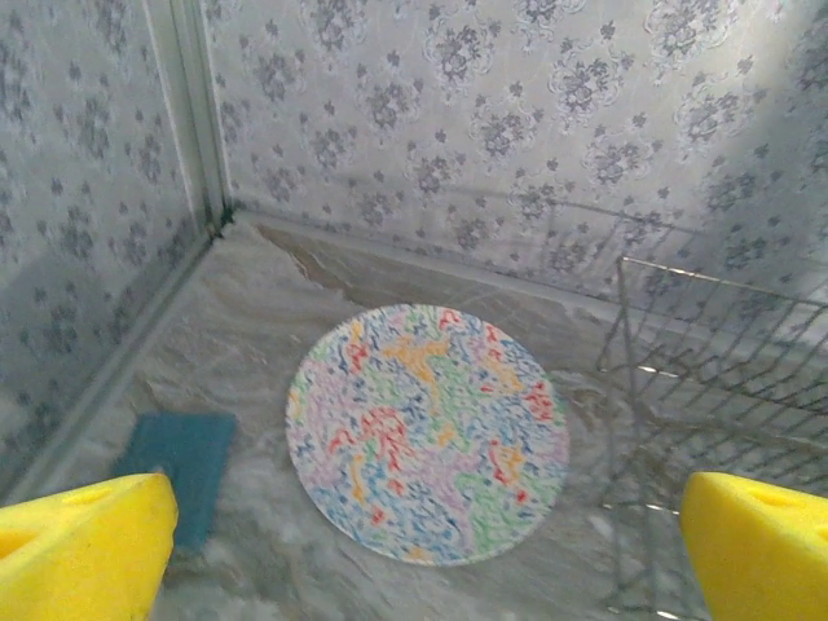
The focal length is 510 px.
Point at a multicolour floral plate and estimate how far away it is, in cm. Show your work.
Position in the image: (430, 439)
Edge pixels: (287, 435), (567, 435)
Span in the image = 567 - 287 = 280 px
Actual span ≈ 25.1 cm
Distance = focal length * actual span / span in the image = 510 * 25.1 / 280 = 45.7 cm
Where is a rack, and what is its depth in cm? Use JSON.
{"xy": [717, 369], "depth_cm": 56.5}
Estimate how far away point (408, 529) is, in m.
0.40
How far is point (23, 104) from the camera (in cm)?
34.2
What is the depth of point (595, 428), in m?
0.49
